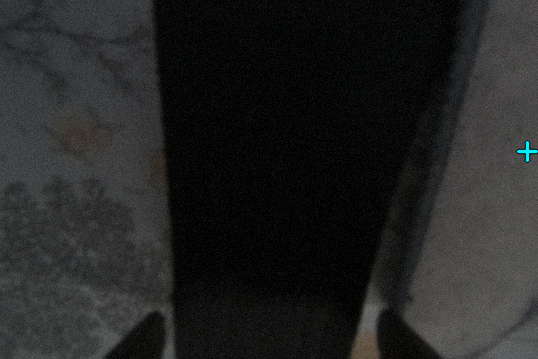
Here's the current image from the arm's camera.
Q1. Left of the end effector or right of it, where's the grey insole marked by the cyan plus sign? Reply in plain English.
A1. Hmm, right.

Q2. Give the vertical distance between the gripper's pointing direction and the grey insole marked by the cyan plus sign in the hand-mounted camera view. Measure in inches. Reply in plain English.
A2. Around 2.5 in up, I think.

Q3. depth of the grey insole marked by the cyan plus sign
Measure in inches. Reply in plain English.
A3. About 2.8 in.

